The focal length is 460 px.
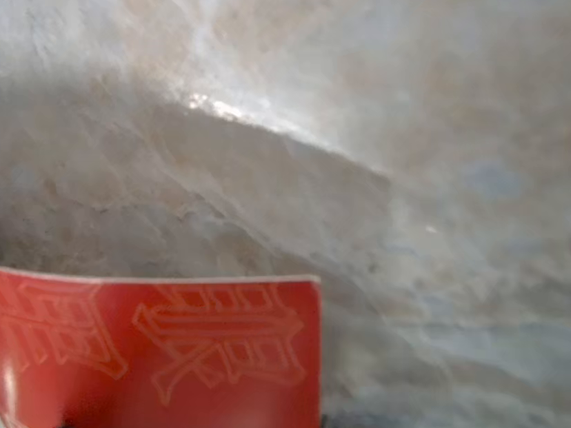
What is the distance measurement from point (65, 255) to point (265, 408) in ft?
0.245

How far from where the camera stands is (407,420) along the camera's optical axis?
0.303ft

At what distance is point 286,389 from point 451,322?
0.030 metres

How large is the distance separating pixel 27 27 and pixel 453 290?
96mm

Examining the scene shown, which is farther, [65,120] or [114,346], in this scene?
[65,120]

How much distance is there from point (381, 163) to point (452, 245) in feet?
0.048

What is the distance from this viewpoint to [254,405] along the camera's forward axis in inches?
3.40

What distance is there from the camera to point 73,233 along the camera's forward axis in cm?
11.9

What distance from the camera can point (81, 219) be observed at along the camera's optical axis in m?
0.114

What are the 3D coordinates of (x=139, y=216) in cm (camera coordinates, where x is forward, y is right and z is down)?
(10.3, -3.4, 0.1)

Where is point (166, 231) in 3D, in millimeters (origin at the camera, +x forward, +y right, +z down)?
(101, -27, 4)

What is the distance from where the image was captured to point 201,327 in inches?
3.07

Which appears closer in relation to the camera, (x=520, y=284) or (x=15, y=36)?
(x=520, y=284)

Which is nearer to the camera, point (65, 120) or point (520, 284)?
point (520, 284)

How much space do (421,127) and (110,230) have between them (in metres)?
0.077

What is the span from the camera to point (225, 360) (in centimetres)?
8.1

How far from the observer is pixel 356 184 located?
0.246 ft

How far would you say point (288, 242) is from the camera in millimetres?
86

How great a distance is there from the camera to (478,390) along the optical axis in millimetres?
82

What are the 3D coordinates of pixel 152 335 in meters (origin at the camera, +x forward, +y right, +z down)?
(0.078, -0.023, 0.020)
